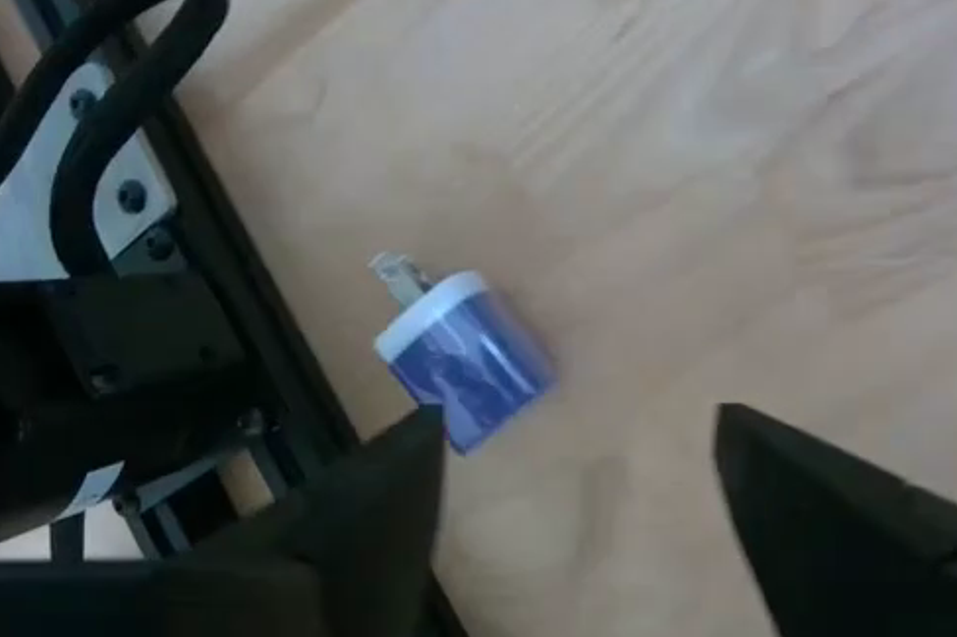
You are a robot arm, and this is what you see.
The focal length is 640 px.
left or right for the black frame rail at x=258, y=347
Relative to the gripper, the black frame rail at x=258, y=347 is on the left.
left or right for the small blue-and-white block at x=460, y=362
Relative to the gripper, the small blue-and-white block at x=460, y=362 is on the left.
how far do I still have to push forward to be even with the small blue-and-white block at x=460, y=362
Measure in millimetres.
The forward distance from the fingertips along the approach axis to the small blue-and-white block at x=460, y=362 is 51 mm.
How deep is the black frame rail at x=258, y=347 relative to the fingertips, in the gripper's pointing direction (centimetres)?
The approach depth from the fingertips to the black frame rail at x=258, y=347 is about 4.1 cm.
